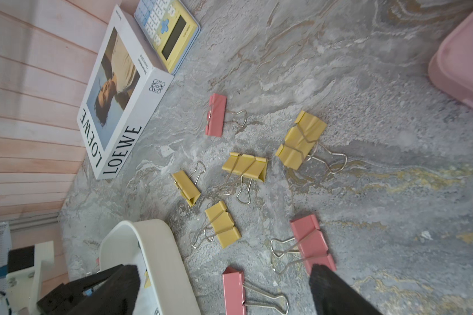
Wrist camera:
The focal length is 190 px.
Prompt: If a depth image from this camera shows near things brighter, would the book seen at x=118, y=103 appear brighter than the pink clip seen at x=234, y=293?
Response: no

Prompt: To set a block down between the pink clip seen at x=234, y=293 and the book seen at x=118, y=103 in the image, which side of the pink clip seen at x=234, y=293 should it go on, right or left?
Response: left

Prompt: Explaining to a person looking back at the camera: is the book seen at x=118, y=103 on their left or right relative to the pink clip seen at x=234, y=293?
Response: right

